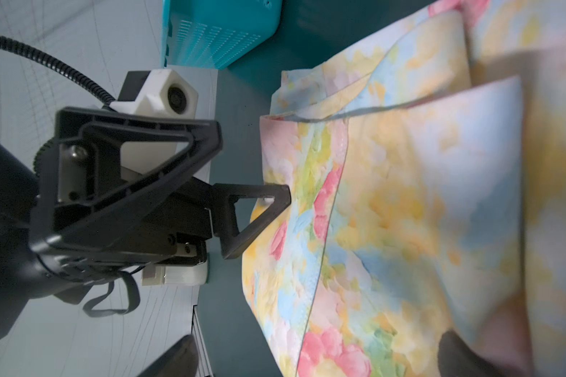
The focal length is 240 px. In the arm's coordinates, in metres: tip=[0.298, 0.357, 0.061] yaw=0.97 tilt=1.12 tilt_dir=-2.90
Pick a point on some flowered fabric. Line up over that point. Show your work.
Flowered fabric: at (411, 224)
Where the gripper would land: (380, 331)
Offset right in the picture ~ 0.020 m
Offset up in the picture ~ 0.047 m
Picture right, in the arm's axes = (cos(yaw), sin(yaw)) = (cos(0.97), sin(0.97)) = (0.565, 0.825)
Picture up, in the arm's axes = (-sin(yaw), cos(yaw)) = (-0.825, 0.565)
Move = offset right * picture right + offset up * picture up = 0.020 * (0.565, 0.825) + 0.047 * (-0.825, 0.565) = (-0.027, 0.043) m
New position = tip + move = (0.298, 0.357) + (-0.027, 0.043) = (0.271, 0.400) m
Distance to move = sqrt((-0.027)**2 + 0.043**2) = 0.051 m
Already lined up (within 0.02 m)? 0.051 >= 0.02, so no
